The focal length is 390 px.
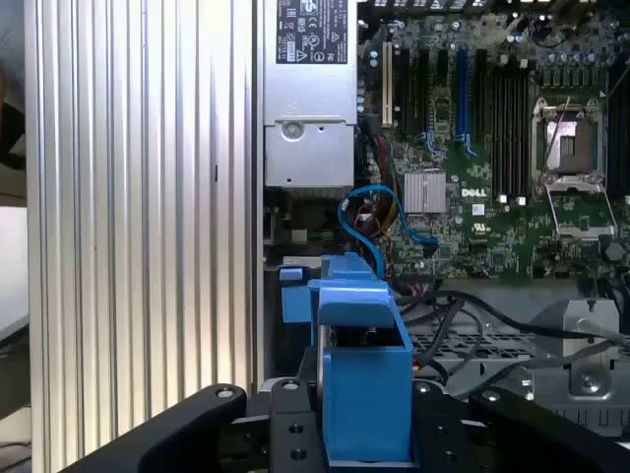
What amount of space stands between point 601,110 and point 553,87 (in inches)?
2.27

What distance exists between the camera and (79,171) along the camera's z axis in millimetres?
432

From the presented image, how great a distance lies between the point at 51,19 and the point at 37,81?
2.75 inches

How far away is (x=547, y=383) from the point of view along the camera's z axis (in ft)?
1.116

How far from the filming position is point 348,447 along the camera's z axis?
10.0 centimetres

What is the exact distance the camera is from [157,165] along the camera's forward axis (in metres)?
0.428

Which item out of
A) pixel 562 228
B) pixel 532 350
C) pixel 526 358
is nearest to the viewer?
pixel 526 358

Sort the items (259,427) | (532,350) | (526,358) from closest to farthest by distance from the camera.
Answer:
(259,427)
(526,358)
(532,350)

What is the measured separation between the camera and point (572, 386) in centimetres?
34.0

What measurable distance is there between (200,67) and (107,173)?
0.156m

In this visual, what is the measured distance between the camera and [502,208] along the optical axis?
41.4 cm

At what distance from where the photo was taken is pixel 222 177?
0.431 metres

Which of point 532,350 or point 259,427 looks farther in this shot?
point 532,350

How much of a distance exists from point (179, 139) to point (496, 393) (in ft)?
1.343

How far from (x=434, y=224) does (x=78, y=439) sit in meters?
0.460

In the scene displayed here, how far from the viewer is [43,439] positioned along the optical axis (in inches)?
17.09

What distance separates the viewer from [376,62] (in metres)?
0.402

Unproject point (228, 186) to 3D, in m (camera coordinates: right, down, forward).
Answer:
(-0.094, -0.061, 0.431)

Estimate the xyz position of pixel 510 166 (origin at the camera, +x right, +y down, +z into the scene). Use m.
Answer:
(0.207, -0.080, 0.410)

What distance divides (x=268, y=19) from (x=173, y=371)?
14.30 inches

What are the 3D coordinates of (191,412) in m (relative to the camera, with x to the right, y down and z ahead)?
(-0.031, 0.043, 0.099)

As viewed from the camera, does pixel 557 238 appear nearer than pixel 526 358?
No
